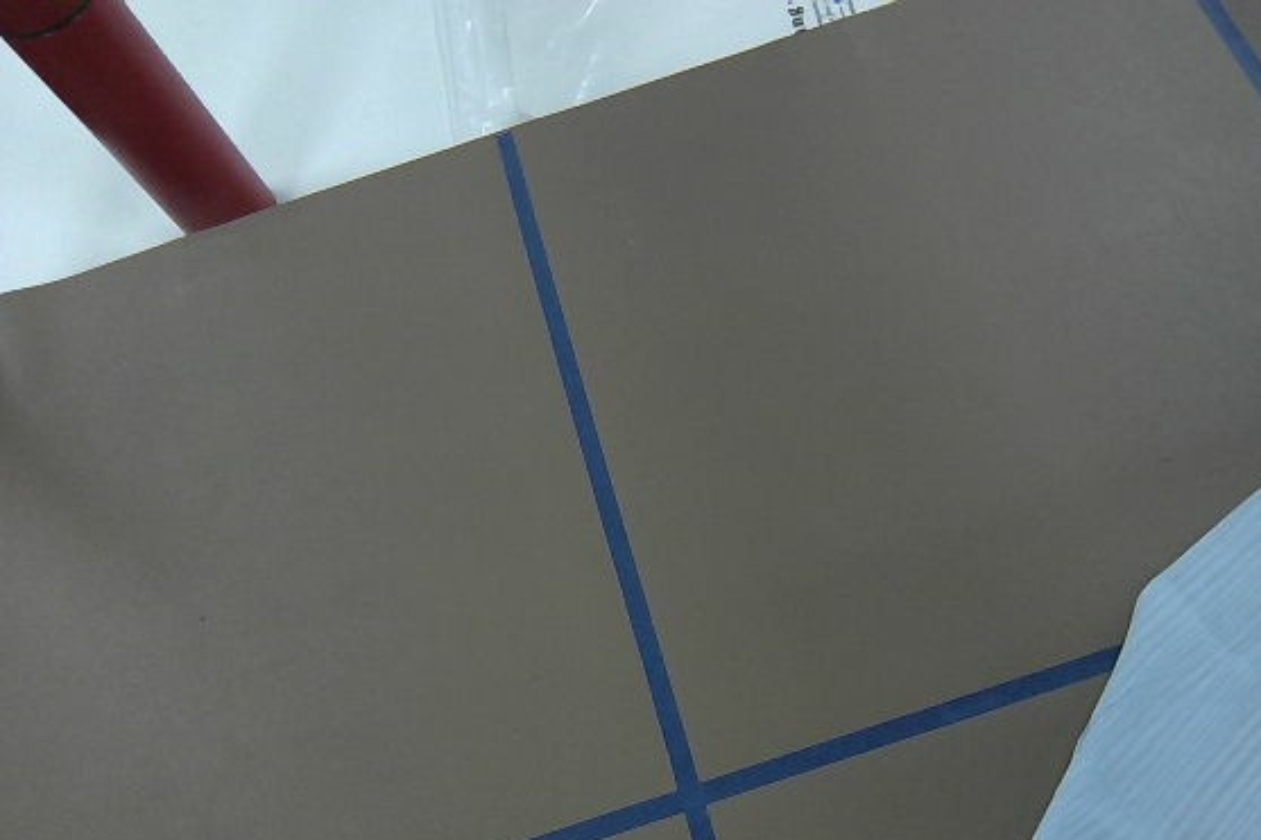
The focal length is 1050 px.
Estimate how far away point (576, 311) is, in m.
0.56
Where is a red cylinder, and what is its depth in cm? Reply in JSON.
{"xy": [87, 46], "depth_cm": 58.5}
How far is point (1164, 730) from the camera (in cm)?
44.9
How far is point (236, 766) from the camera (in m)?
0.49
